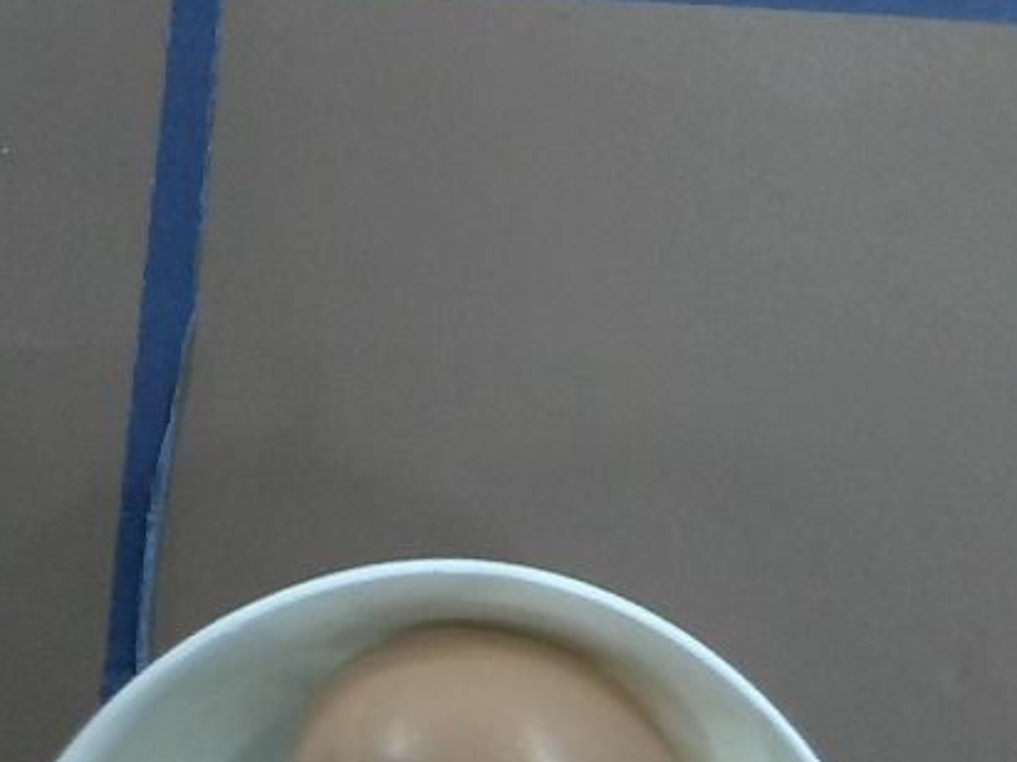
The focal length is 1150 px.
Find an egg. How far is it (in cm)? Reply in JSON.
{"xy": [461, 721], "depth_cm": 16.1}
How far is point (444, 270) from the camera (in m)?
0.219
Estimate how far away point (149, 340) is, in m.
0.209
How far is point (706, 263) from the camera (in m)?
0.224
